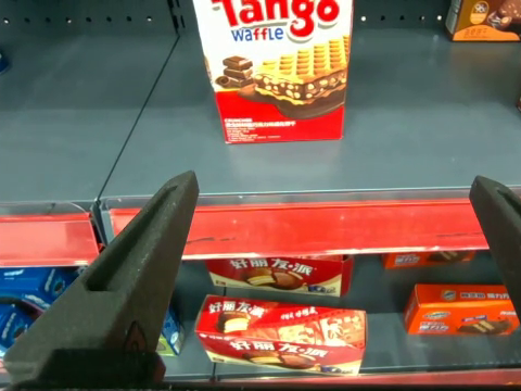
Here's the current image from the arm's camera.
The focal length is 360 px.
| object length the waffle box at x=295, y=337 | 8.8 in |
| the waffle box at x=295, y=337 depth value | 18.3 in |
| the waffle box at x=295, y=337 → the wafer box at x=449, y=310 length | 9.2 in |
